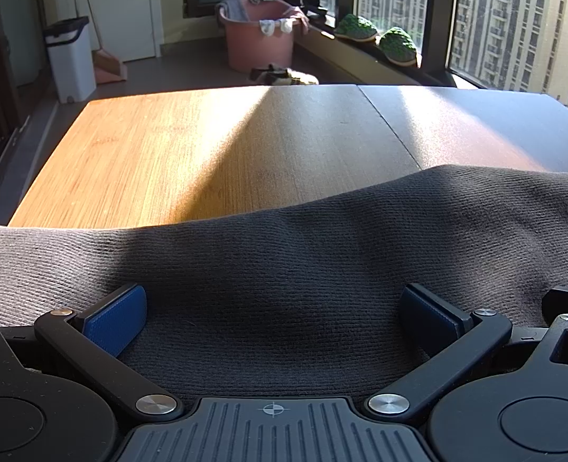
depth of the point at 476,363: 74 mm
depth order the point at 356,11 vs the point at 305,142 - farther: the point at 356,11
deeper of the point at 521,8 and the point at 142,12: the point at 142,12
the point at 287,198 vs the point at 28,137 closest: the point at 287,198
dist the point at 28,137 to the point at 142,12: 1159 mm
